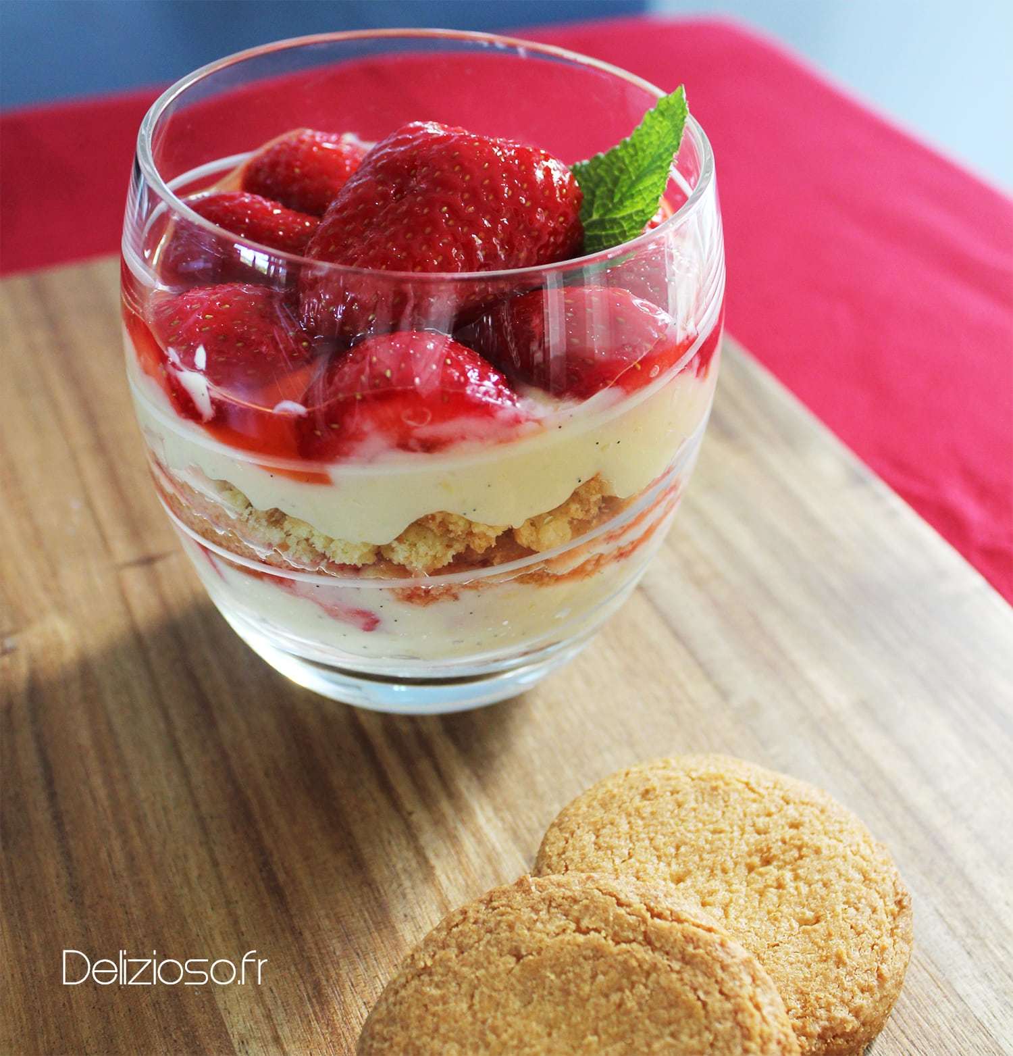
What's the depth to the glass dessert cup? Use centimetres.
Answer:
22.5 centimeters
Determine whether the spot at (1001, 696) or the fresh strawberry seen at (436, 225) is closer to the camera.
Answer:
the fresh strawberry seen at (436, 225)
I want to know how far the mint sprig is from the camera. Use centimetres.
Answer:
25.1 centimeters
Which one is more distant from the lens: the spot at (585, 190) or the spot at (109, 580)?
Answer:
the spot at (109, 580)
At what distance from the camera does the spot at (631, 378) appear? Use centimetres.
Answer:
23.1 centimeters
Measure how far the glass dessert cup seen at (444, 495) and the mint sprig seen at (630, 176) are from each other. Use centimetres.
Answer:
5.9 centimeters
